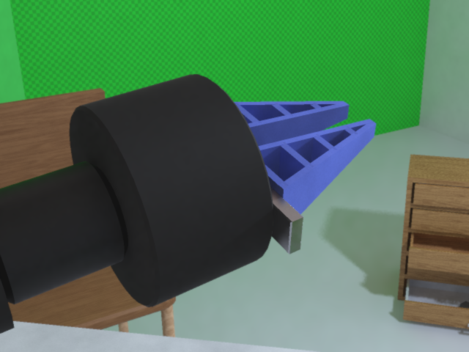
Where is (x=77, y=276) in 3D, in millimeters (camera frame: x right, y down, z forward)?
(-58, 37, 237)

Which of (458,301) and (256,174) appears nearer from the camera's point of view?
(256,174)

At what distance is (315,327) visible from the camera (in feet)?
6.86

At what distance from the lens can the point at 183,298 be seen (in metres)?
2.27

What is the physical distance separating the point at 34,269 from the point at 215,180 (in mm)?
70

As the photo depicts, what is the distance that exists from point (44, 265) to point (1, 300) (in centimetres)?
1.9

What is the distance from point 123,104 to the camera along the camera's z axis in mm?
237

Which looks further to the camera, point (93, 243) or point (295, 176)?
point (295, 176)

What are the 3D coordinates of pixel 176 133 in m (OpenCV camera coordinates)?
(-0.020, -0.015, 0.229)

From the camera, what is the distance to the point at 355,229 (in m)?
2.71

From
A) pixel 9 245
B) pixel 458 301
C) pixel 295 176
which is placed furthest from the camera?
pixel 458 301

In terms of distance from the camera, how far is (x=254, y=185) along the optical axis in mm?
235

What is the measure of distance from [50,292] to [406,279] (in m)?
1.33

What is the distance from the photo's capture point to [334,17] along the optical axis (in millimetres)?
3372

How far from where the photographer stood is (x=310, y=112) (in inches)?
11.80

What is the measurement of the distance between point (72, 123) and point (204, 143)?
64 millimetres

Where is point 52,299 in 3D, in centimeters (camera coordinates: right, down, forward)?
(-41.2, 27.9, 145.6)

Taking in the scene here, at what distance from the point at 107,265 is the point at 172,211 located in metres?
0.04

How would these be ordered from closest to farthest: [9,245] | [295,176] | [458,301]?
[9,245], [295,176], [458,301]

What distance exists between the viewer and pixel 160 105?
0.775 feet

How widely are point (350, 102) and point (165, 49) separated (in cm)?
117.1

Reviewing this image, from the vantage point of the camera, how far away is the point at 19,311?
1.42 m
